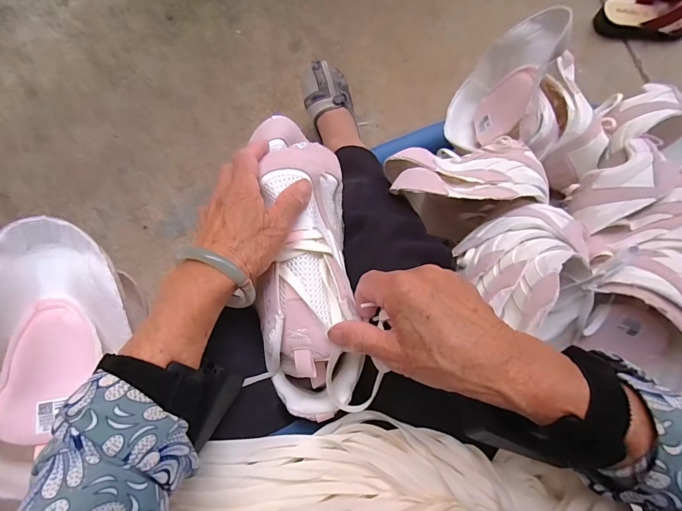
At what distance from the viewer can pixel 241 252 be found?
0.893 feet

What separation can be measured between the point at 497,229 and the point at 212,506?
40.9cm

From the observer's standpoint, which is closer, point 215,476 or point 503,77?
point 215,476

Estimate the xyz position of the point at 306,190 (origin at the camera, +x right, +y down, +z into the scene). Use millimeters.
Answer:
(-31, -55, 325)

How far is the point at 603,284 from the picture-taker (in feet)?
1.56

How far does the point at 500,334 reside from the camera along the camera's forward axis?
24.3cm

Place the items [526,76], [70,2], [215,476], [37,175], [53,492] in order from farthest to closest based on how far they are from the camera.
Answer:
1. [70,2]
2. [37,175]
3. [526,76]
4. [215,476]
5. [53,492]

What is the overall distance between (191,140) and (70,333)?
1.787ft

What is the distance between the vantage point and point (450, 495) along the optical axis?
27.9 cm

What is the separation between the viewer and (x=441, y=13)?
0.89 meters

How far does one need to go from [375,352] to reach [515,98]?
0.48 m

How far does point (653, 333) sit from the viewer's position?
0.50 m

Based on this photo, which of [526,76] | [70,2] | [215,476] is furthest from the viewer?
[70,2]

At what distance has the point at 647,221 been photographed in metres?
0.55

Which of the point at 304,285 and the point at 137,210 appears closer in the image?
the point at 304,285

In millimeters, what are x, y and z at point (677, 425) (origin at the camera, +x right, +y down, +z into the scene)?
(171, 88, 215)

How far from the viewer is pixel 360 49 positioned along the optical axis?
0.86m

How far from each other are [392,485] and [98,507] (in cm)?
19.9

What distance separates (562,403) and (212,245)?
23.5 centimetres

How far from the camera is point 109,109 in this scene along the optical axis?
2.493 ft

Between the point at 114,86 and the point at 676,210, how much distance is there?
3.242 feet

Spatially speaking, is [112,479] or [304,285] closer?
[112,479]

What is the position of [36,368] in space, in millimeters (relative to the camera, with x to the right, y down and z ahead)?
(-258, 96, 300)
